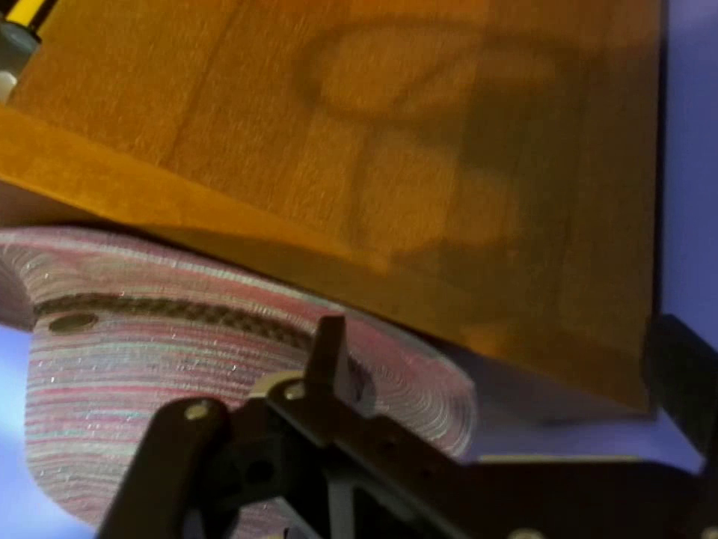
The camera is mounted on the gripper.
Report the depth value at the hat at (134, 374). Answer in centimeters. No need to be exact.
About 29 centimeters

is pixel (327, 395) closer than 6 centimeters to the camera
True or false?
False

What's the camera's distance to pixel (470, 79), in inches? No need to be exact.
About 14 inches

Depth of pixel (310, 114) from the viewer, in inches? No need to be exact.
About 12 inches

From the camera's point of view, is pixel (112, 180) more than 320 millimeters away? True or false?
False

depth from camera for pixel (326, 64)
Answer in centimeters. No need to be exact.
About 32 centimeters

